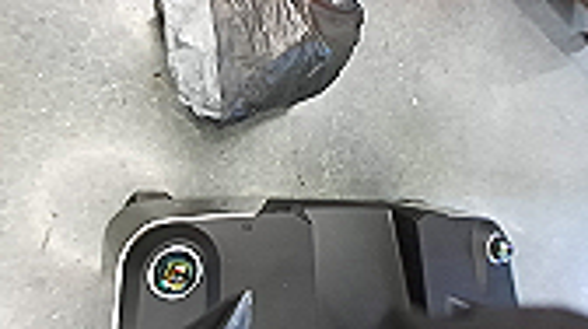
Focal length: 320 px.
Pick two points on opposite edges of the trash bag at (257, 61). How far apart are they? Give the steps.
Actual size ~ 31.1 cm
Edges: (169, 61), (344, 61)
Apparent size = 344 - 169 = 175 px
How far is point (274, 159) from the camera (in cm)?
71.2
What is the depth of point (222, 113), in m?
0.512
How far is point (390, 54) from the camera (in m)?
0.910
